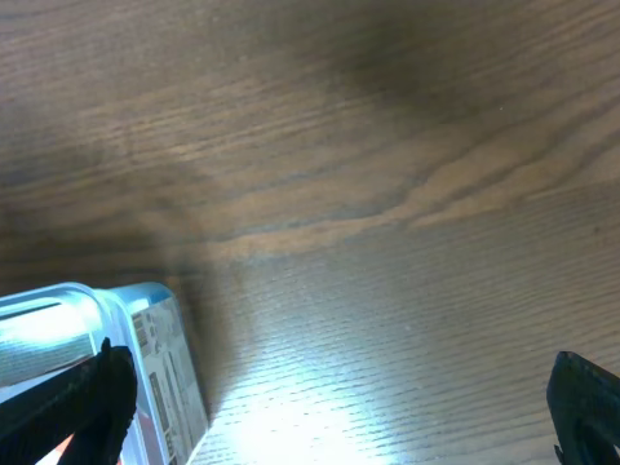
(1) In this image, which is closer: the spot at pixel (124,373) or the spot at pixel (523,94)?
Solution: the spot at pixel (124,373)
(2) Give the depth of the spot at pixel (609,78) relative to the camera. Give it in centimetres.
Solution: 25.0 centimetres
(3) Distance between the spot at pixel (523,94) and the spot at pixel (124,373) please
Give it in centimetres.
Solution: 26.7 centimetres
